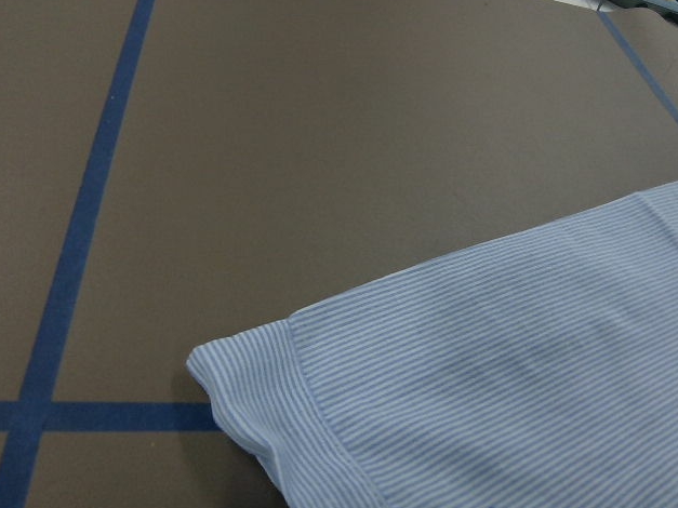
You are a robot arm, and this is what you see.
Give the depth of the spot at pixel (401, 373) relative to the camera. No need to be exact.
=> about 20 centimetres
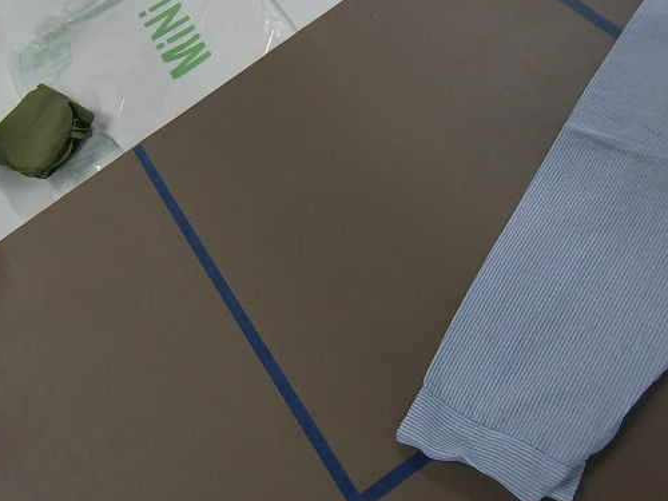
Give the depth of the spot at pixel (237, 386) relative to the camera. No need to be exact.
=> about 48 centimetres
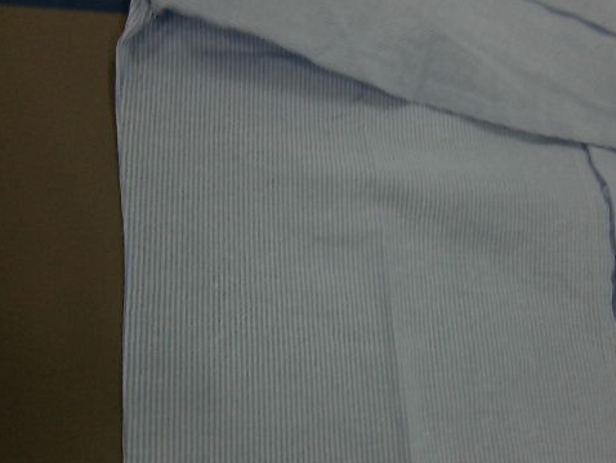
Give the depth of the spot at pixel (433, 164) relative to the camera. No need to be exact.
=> about 30 centimetres
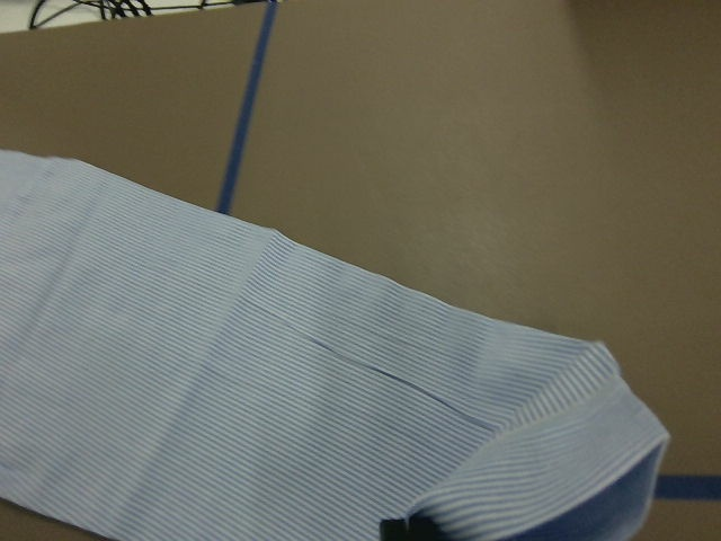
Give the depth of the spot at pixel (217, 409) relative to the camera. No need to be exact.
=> about 27 centimetres
